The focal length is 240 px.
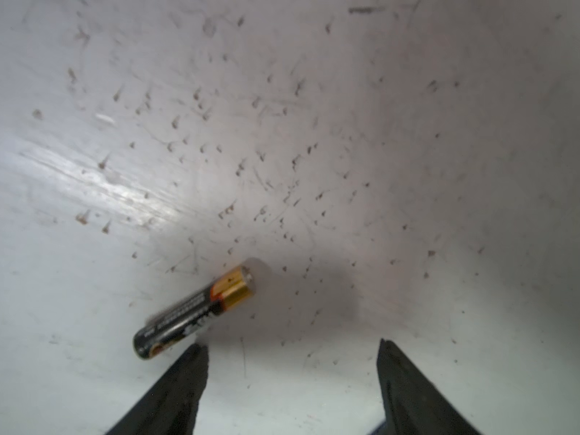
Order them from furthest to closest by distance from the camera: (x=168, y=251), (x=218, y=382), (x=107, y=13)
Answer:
(x=218, y=382), (x=168, y=251), (x=107, y=13)

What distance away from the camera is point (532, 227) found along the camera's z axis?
10.8 centimetres

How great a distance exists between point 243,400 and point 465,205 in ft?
0.402

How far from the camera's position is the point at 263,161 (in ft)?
0.259

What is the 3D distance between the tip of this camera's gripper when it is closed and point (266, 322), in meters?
0.014

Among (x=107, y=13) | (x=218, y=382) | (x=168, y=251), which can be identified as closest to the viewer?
(x=107, y=13)

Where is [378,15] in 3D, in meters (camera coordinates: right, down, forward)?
(0.026, -0.057, 0.072)

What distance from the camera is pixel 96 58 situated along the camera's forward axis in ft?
0.207

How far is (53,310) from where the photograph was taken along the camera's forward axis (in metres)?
0.081

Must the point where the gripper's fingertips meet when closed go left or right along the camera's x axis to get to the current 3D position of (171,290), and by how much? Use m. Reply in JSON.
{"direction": "left", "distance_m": 0.042}

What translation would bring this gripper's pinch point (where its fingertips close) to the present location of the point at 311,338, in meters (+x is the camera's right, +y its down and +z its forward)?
(0.009, -0.001, 0.010)

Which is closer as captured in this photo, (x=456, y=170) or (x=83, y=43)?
(x=83, y=43)

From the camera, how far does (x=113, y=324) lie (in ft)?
0.285

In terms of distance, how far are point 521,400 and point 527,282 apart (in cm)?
8.6

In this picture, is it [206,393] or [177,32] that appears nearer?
[177,32]

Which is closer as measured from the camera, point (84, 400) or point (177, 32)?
point (177, 32)

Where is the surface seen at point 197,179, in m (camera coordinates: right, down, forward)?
(-0.029, -0.011, 0.077)

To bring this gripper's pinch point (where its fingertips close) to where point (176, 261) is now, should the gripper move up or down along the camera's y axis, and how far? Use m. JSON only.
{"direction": "up", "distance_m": 0.035}

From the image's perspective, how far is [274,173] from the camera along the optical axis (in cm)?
8.1

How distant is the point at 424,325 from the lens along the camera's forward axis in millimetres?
115

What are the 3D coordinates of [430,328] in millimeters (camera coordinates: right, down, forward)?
(67, 49, 116)

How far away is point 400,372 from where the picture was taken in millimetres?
76

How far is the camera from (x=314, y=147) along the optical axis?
80 millimetres

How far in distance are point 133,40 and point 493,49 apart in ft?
0.367

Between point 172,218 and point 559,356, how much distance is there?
22.1 cm

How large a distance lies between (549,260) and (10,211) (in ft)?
0.695

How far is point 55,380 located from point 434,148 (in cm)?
15.8
